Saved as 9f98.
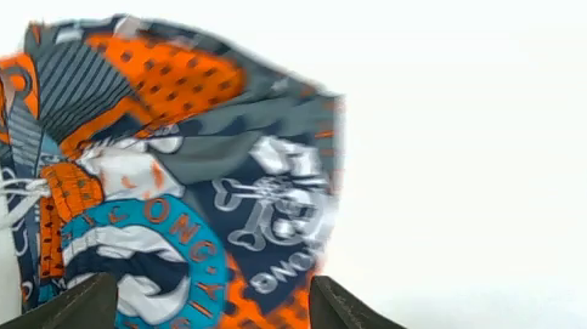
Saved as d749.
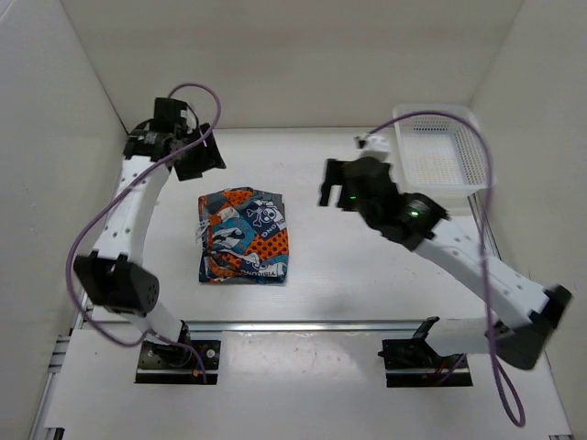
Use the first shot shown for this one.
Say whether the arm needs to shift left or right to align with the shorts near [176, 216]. Relative to my fingers, the shorts near [176, 216] is on my left.
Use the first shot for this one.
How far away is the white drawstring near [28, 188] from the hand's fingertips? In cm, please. Straight-line range from the fingertips to the white drawstring near [28, 188]: 23.9 centimeters.
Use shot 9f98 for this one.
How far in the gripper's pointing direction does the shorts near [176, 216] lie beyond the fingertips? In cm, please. The remaining forward travel before the fingers are even with the shorts near [176, 216] is 14.6 centimeters.
